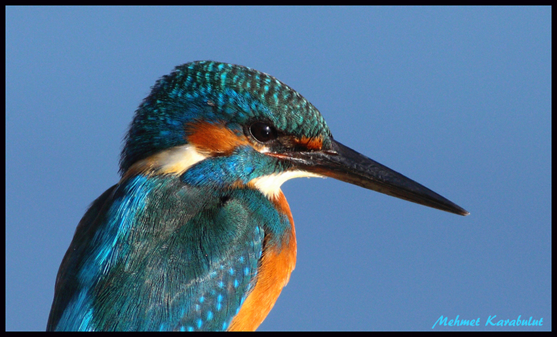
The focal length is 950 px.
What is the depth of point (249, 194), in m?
0.232
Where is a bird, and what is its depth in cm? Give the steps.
Pixel: (207, 205)
Edge pixels: (46, 329), (318, 113)
Span in the image = √((318 - 46)² + (329 - 113)²) = 347 px
True span ≈ 8.2 cm
Depth = focal length × true span / span in the image = 950 × 8.2 / 347 = 22.4 cm
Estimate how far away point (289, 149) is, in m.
0.231
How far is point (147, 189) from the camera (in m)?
0.224
